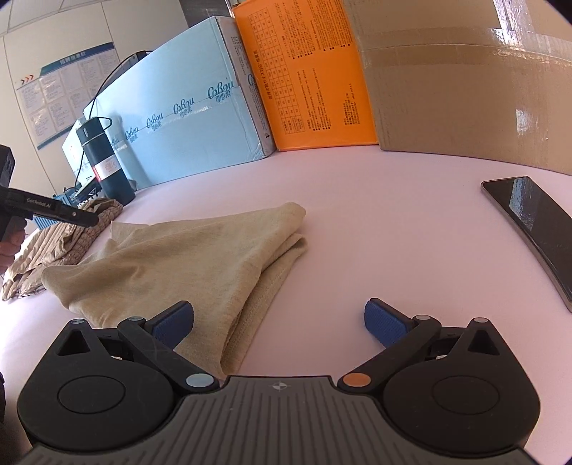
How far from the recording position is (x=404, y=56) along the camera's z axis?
234 mm

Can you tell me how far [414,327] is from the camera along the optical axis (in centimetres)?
8.7

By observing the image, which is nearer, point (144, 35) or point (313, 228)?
point (313, 228)

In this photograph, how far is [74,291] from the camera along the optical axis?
8.77 inches

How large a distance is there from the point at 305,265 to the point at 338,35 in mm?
328

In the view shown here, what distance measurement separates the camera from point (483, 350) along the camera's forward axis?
0.211 ft

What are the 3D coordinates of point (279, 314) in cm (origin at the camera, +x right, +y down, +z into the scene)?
(0.1, 5.0, 16.9)

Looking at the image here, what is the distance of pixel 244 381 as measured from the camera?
56 mm

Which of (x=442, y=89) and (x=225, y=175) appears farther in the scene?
(x=225, y=175)

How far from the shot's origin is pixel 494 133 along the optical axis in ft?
0.71

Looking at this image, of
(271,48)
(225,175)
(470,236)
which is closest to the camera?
(470,236)

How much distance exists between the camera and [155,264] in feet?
0.79

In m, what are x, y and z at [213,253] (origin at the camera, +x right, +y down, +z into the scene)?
(-0.055, 0.013, 0.225)

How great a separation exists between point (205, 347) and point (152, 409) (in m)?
0.11

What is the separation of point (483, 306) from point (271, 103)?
43.0 cm

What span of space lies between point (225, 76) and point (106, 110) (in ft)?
1.16

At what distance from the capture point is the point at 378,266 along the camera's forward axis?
0.576 ft
